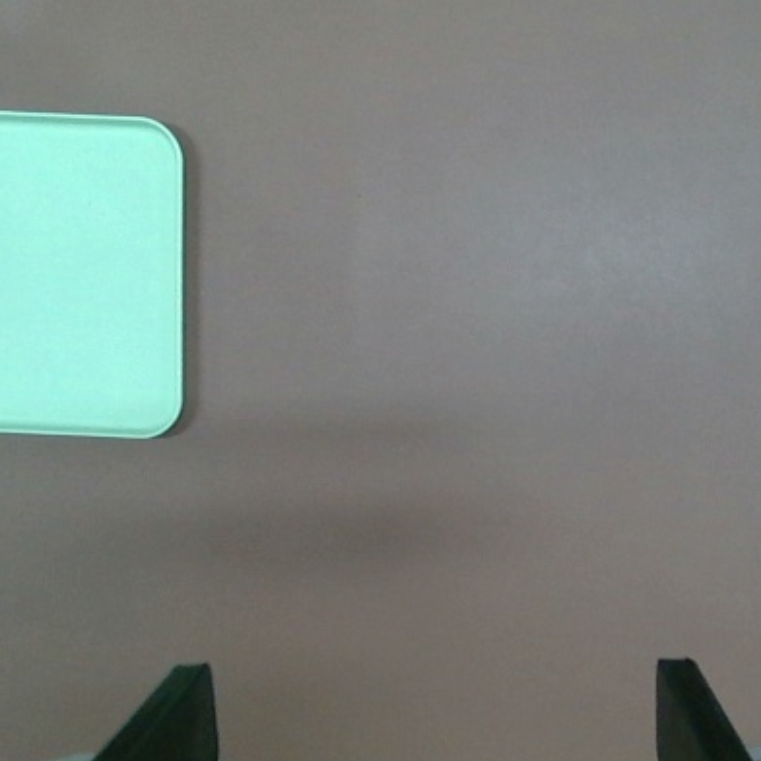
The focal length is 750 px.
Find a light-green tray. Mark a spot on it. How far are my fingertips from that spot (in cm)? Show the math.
Where the fingertips would meet: pixel (436, 672), depth ≈ 16.4 cm
Light-green tray: pixel (22, 235), depth ≈ 62.8 cm
Ahead = object depth − fingertip depth = 62.8 − 16.4 = 46.4 cm
Right of the fingertips ≈ -38.0 cm
Down from the fingertips ≈ -19.7 cm
Straight-line distance = √(ahead² + right² + down²) = √(46.4² + (-38.0)² + (-19.7)²) = 63.1 cm
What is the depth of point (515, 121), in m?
0.617
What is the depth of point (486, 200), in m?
0.625
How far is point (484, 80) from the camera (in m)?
0.614
